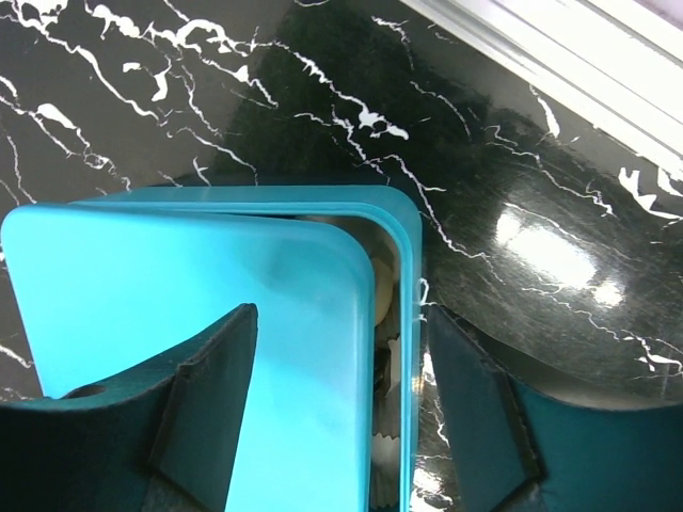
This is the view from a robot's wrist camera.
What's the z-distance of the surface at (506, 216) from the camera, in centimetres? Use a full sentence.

The depth of the surface at (506, 216) is 20.5cm.

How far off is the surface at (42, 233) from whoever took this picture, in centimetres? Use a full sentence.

The surface at (42, 233) is at a depth of 18.9cm.

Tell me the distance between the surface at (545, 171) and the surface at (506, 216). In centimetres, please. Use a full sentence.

The straight-line distance between the surface at (545, 171) and the surface at (506, 216) is 2.7cm.

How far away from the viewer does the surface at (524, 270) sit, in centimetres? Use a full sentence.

The distance between the lens and the surface at (524, 270) is 21.0cm.

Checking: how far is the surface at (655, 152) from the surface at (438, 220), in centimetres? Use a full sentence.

Between the surface at (655, 152) and the surface at (438, 220), the distance is 9.9cm.

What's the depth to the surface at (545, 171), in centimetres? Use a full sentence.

The z-distance from the camera to the surface at (545, 171) is 19.4cm.

